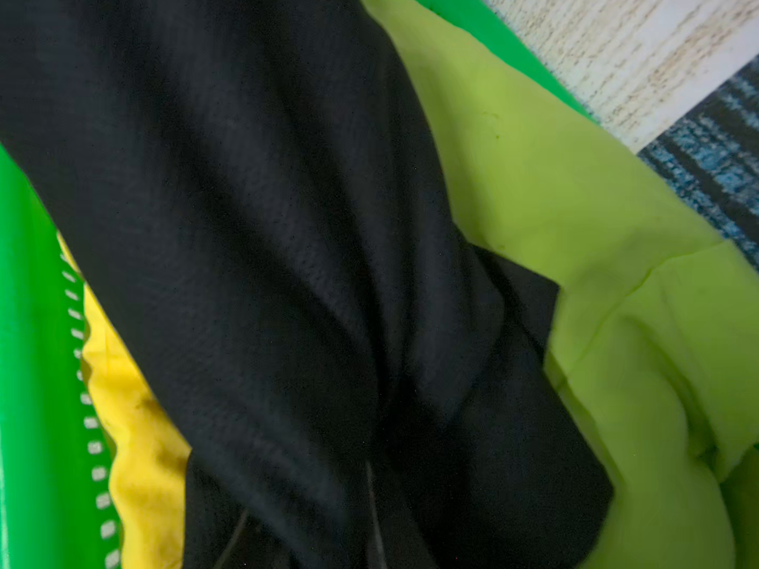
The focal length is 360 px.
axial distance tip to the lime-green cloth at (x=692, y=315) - 4.9 cm
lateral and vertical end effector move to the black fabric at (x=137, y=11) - left: 3.4 cm, up: 9.4 cm
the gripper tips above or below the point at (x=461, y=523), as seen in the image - above
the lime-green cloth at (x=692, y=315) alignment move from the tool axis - right: 13.7 cm, up: 0.5 cm
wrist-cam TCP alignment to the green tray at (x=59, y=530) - left: 7.1 cm, down: 1.7 cm
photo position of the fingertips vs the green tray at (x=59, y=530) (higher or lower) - higher
